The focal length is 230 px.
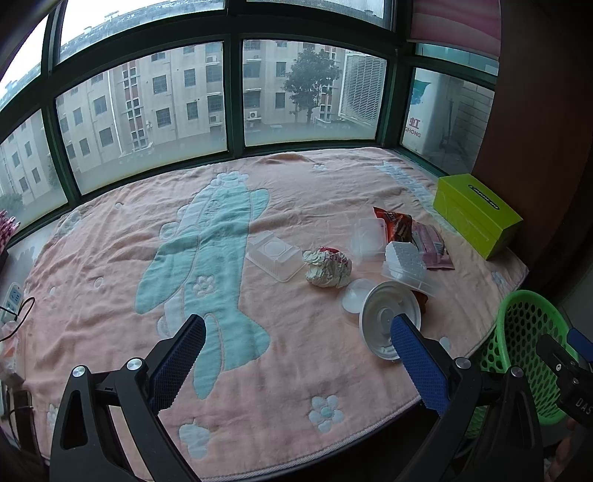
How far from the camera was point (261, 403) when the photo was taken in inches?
7.92

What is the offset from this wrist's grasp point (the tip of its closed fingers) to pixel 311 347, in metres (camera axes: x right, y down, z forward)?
(0.019, 0.078, 0.123)

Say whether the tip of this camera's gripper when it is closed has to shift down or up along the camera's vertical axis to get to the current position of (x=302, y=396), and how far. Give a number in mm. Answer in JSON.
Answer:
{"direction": "down", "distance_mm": 119}

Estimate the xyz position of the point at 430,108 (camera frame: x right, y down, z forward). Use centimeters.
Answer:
(64.0, -68.9, 78.6)

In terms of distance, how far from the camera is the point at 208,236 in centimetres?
38.6

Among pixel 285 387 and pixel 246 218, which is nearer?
pixel 285 387

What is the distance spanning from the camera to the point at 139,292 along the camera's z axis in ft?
0.96

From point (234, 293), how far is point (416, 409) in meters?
0.28

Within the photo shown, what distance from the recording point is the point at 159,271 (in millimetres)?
327

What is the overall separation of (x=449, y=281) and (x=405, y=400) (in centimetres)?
22.5

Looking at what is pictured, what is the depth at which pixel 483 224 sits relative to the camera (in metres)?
0.35

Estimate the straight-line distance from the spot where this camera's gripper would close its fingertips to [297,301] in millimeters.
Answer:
174

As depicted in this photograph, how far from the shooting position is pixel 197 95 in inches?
20.14

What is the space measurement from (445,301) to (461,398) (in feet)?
1.02

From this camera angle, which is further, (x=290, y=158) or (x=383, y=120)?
(x=383, y=120)

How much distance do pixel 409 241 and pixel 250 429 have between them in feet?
1.16

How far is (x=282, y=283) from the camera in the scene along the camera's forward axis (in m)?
0.32

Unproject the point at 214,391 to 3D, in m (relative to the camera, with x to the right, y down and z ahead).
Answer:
(-0.090, 0.153, 0.207)

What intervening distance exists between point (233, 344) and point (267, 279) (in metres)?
0.11

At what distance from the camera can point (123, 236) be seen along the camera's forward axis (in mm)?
383

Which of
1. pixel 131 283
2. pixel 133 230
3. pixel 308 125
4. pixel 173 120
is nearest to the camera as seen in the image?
pixel 131 283

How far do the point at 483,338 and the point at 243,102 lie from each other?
815 mm

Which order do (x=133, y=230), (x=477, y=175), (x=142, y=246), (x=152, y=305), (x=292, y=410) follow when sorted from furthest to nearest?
1. (x=477, y=175)
2. (x=133, y=230)
3. (x=142, y=246)
4. (x=152, y=305)
5. (x=292, y=410)

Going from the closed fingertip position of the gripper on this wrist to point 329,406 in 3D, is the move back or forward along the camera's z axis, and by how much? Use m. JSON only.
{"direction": "forward", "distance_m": 0.071}

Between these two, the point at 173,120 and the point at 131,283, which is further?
the point at 173,120

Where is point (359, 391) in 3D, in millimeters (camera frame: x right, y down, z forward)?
(70, 154, 212)

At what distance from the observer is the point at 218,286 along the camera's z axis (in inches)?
12.41
